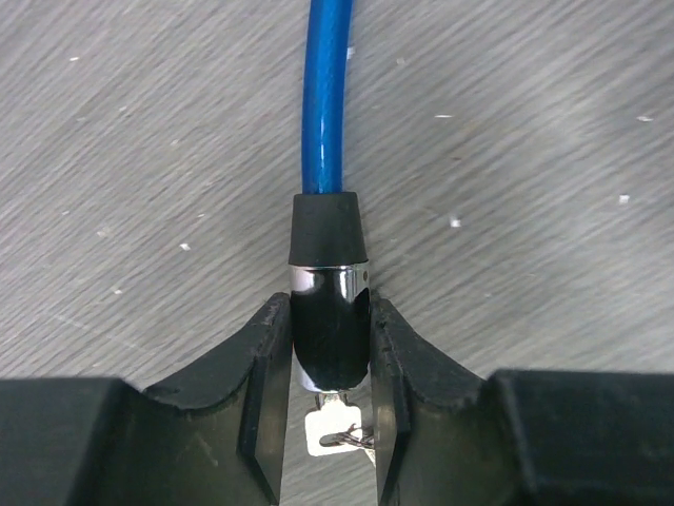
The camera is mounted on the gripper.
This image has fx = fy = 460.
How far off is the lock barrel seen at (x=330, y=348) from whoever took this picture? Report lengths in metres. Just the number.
0.136
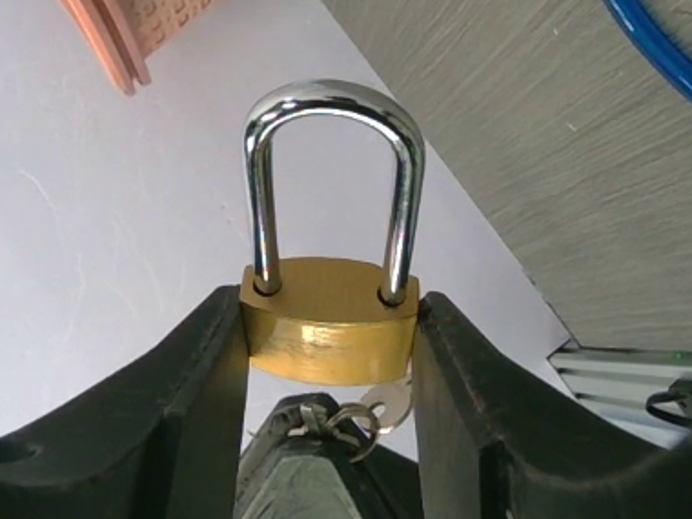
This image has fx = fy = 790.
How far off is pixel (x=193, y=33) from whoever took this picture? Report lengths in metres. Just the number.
0.744
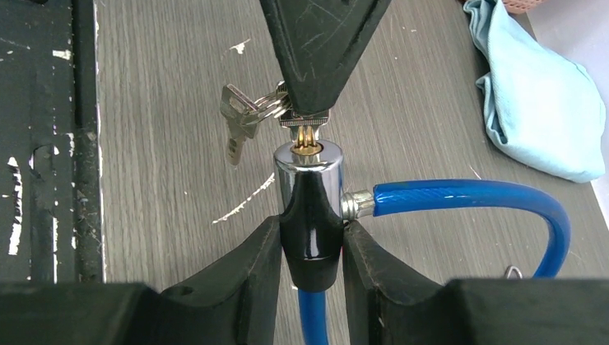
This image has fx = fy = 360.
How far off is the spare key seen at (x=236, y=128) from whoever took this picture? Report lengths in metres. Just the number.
0.129
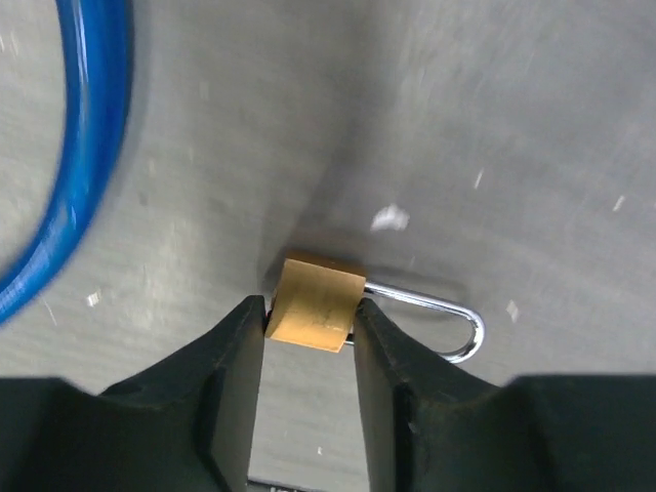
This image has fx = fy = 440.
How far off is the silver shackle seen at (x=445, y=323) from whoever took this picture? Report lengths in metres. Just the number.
0.168
